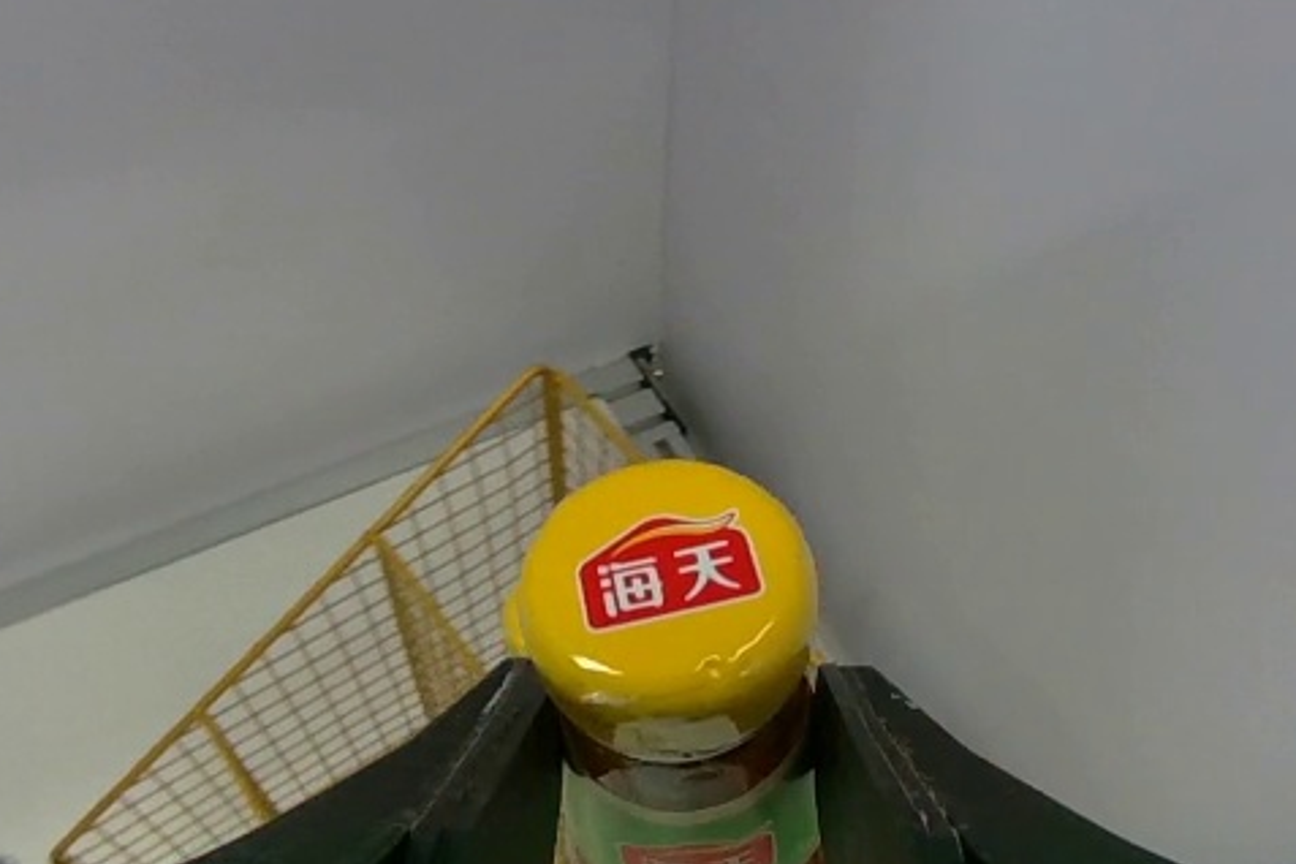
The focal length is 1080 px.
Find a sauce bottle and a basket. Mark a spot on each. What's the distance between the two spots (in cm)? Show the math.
Sauce bottle: at (661, 615), depth ≈ 11.2 cm
Basket: at (240, 772), depth ≈ 36.6 cm
Gap across the image ≈ 16.7 cm
Depth gap = 36.6 - 11.2 = 25.4 cm
Total distance = √(gap across the image² + depth gap²) = √(16.7² + 25.4²) = 30.4 cm
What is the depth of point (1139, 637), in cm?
40.0
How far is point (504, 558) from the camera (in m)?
0.590
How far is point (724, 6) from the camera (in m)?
0.482
